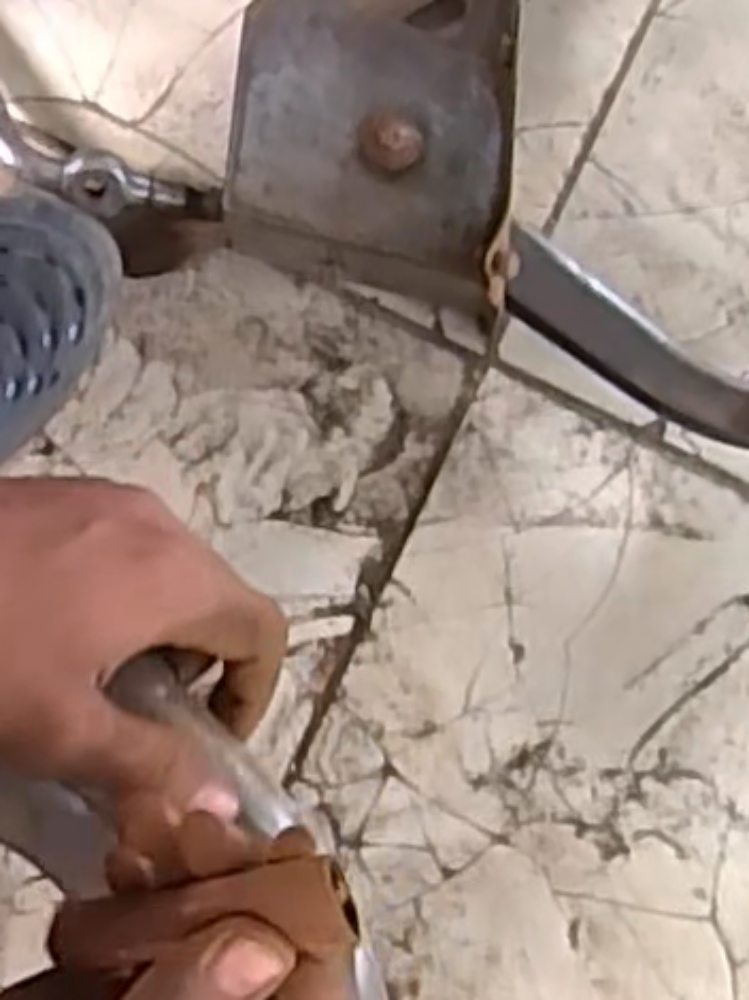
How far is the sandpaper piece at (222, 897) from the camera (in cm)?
29.7
